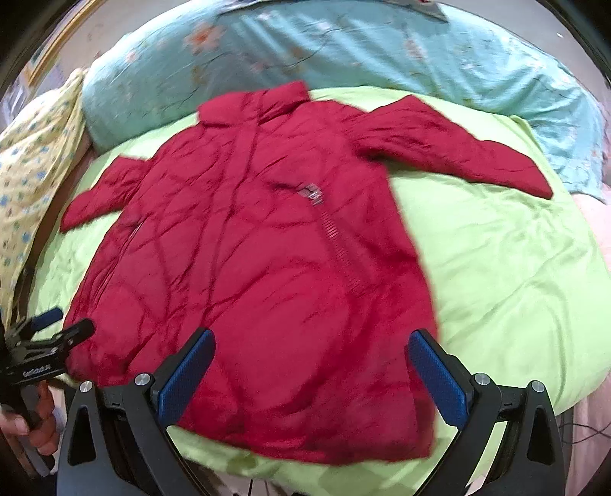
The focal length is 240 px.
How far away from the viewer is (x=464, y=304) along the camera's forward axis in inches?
7.93

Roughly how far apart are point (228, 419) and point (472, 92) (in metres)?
0.867

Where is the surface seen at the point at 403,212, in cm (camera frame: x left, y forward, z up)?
(-12.6, 29.5, 6.6)

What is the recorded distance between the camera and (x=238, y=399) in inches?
6.38

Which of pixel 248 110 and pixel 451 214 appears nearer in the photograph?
pixel 451 214

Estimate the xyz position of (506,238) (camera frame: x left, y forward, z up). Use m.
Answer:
(-0.271, 0.239, 0.032)

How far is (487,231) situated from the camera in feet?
0.827

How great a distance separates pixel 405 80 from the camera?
446 millimetres

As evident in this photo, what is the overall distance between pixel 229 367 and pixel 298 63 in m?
0.627

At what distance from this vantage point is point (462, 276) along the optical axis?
0.221m

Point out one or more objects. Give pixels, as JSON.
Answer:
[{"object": "green sheet", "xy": [515, 286]}]

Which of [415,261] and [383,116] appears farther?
[383,116]

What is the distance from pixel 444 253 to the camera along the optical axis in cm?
24.5

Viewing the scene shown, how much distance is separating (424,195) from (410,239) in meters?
0.150

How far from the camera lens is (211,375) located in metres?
0.184

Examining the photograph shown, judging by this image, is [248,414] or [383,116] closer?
[248,414]

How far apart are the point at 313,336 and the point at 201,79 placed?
65.2 cm

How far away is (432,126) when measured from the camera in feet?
1.030
